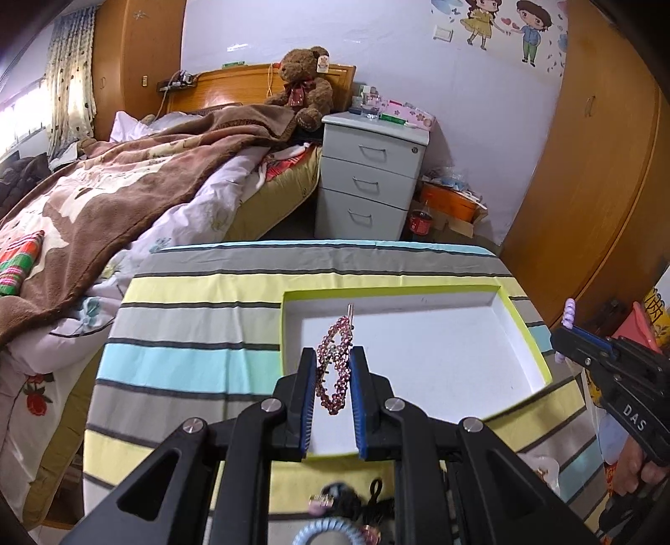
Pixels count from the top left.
The distance separating the surface at [440, 446] and the surface at [488, 249] is roughly 1595 mm.
The estimated distance from the surface at [337, 392] to the surface at [521, 445] is 229 mm.
The distance separating the surface at [300, 197] and the surface at [220, 143] is roughly 371 mm.
